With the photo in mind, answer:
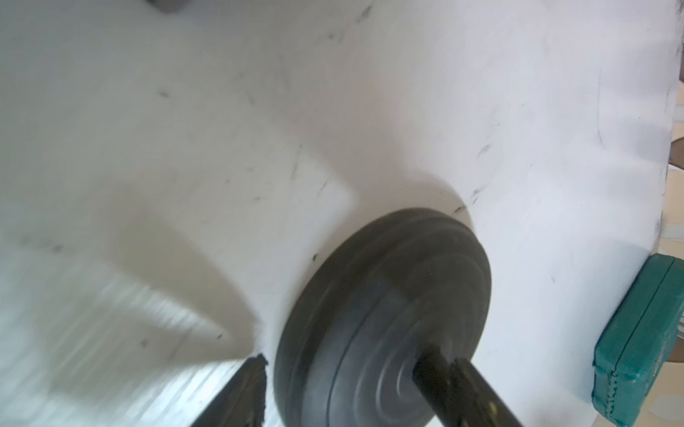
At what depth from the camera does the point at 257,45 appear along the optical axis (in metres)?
0.08

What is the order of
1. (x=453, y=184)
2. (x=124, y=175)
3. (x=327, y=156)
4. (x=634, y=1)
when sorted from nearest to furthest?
(x=124, y=175)
(x=327, y=156)
(x=453, y=184)
(x=634, y=1)

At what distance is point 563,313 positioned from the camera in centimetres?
28.1

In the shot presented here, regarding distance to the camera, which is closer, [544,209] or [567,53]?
[567,53]

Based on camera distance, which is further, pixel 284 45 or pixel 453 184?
pixel 453 184

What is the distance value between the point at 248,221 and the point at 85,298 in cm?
4.0

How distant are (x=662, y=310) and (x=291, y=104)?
1.857ft

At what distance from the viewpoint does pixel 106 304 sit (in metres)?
0.08

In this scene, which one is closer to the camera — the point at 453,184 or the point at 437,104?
the point at 437,104

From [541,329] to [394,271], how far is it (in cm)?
23.2

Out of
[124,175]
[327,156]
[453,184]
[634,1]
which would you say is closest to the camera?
[124,175]

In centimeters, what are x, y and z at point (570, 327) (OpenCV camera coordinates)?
(24.7, 11.6, 31.1)

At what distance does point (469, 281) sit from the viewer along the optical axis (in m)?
0.13

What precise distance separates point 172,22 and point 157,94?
1.5 cm

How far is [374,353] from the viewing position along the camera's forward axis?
0.11m

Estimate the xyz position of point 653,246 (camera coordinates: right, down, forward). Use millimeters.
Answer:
(484, 47, 437)

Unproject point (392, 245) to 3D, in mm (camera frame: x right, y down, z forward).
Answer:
(19, 11, 109)

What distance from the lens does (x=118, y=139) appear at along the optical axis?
0.07 meters

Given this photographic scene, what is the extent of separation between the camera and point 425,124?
113 millimetres

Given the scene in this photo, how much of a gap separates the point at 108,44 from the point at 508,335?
0.26 metres

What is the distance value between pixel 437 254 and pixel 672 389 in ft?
3.00

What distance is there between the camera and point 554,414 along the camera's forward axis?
1.269ft

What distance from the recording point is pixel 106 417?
3.36 inches
